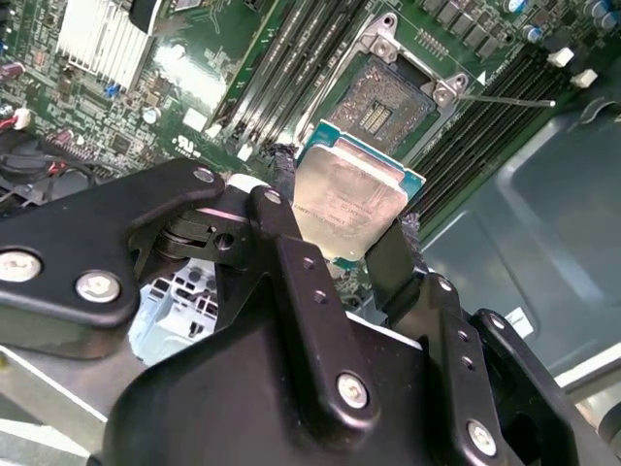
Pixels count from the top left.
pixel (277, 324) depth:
7.6 centimeters.
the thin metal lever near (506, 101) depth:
22.8 centimeters.
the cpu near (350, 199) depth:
14.2 centimeters.
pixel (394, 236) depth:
14.6 centimeters.
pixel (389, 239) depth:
14.8 centimeters.
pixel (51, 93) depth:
24.6 centimeters.
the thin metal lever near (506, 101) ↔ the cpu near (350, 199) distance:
14.8 centimeters.
